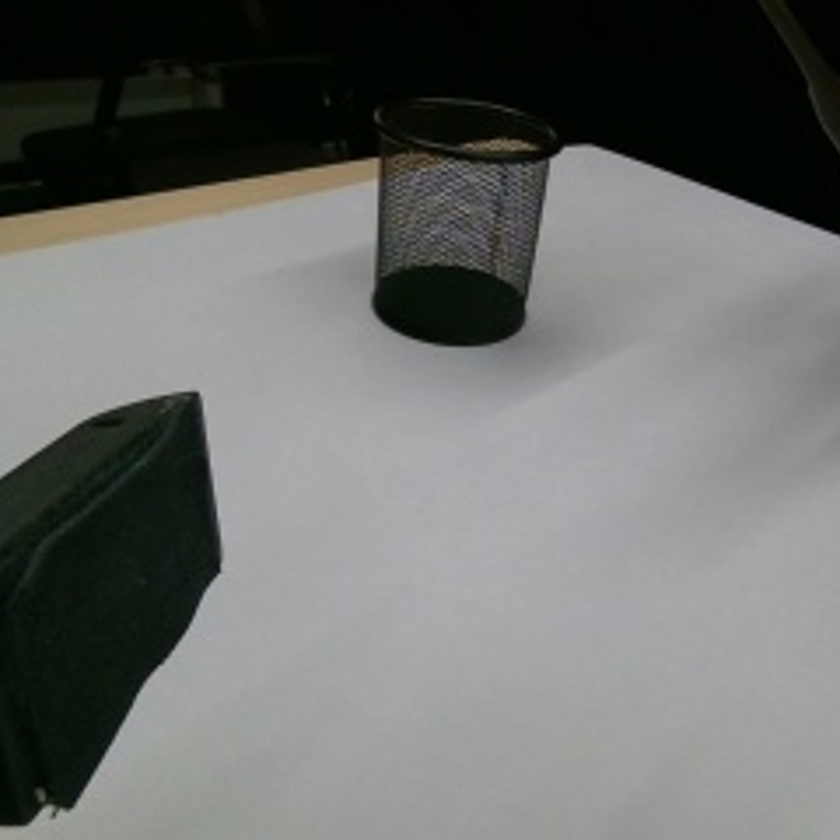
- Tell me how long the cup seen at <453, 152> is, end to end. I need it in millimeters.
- About 127 millimeters.
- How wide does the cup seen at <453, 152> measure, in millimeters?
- About 77 millimeters.
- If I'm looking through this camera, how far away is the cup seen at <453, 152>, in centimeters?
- About 33 centimeters.
